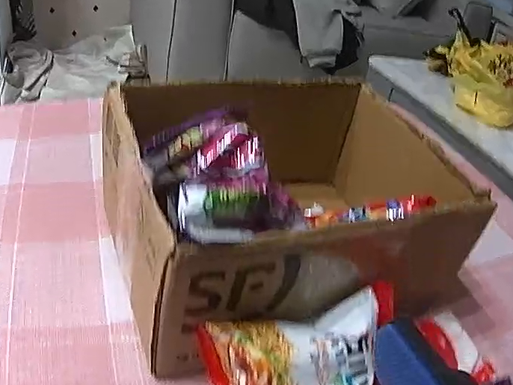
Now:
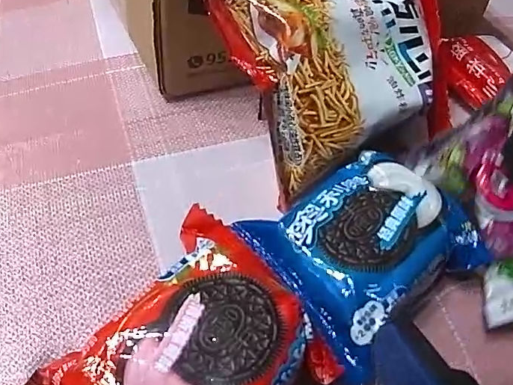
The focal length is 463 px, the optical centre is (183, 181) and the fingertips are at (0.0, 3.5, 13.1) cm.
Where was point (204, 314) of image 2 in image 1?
out of view
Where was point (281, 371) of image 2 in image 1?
out of view
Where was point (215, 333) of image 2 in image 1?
out of view
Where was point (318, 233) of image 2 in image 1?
out of view
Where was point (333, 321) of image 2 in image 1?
out of view
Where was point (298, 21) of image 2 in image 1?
[265, 367]
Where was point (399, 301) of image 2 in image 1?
out of view
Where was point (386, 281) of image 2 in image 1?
out of view
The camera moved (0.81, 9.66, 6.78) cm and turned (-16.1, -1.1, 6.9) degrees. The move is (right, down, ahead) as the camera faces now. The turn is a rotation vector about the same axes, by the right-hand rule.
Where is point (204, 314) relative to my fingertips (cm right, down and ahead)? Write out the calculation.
Match in image 1: out of view, so can't triangulate
Depth by eye ≈ 13.3 cm
Right of the camera ≈ 0.6 cm
Down from the camera ≈ 4.0 cm
From the fingertips = (right, down, depth) - fingertips = (0.6, 4.0, 13.3) - (0.0, 3.5, 13.1) = (0.6, 0.5, 0.2) cm
Between the fingers? yes
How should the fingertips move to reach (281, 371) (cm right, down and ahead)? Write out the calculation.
Match in image 1: out of view, so can't triangulate
Depth by eye ≈ 12.7 cm
Right of the camera ≈ 2.9 cm
Down from the camera ≈ 5.7 cm
From the fingertips = (right, down, depth) - fingertips = (2.9, 5.7, 12.7) - (0.0, 3.5, 13.1) = (2.9, 2.2, -0.4) cm
Between the fingers? no
